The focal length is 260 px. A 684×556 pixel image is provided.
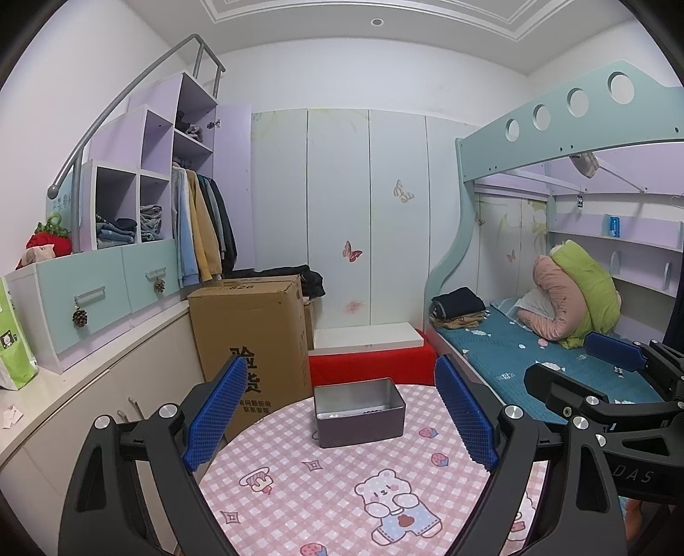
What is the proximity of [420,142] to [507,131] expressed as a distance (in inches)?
26.71

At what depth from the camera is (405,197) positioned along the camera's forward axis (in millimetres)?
1644

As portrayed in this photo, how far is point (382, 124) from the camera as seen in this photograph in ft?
5.009

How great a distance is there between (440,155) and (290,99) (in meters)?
1.102

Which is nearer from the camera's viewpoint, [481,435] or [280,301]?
[481,435]

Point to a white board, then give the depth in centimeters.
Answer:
[367,338], 159.9 centimeters

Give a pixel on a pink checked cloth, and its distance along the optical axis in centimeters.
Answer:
(342,483), 30.5 centimeters

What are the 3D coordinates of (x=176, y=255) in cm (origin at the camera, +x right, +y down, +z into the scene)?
(-77.0, -14.4, 104.2)

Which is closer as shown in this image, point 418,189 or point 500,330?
point 500,330

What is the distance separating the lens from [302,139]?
59.96 inches

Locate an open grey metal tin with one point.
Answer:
(359, 413)

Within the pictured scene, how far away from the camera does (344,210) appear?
1644mm

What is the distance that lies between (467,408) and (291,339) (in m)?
0.987

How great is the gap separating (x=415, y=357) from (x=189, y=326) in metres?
1.215

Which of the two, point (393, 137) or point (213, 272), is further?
point (393, 137)

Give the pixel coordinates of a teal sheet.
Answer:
[547,364]

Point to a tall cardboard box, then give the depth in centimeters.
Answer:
[252, 338], 99.8 centimeters

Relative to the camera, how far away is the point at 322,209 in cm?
163.4

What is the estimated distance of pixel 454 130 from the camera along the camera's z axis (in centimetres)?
154.9

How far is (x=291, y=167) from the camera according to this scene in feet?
5.111

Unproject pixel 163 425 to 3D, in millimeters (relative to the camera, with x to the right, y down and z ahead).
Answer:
(-58, 45, 62)

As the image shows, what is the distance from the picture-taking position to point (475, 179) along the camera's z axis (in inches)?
57.39
